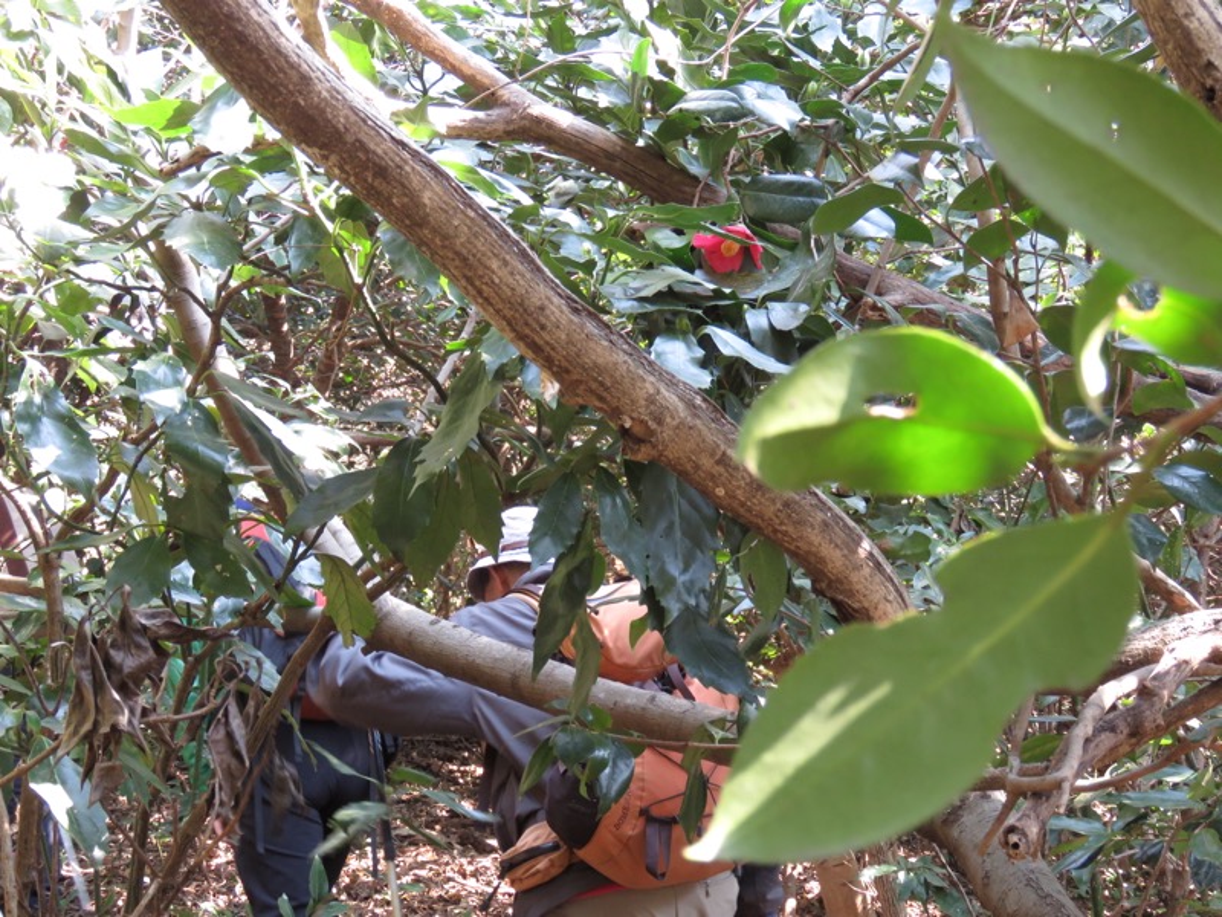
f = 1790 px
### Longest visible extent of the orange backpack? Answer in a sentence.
End to end, the orange backpack spans about 0.48 metres.

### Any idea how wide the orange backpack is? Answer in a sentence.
The estimated width of the orange backpack is 0.31 metres.

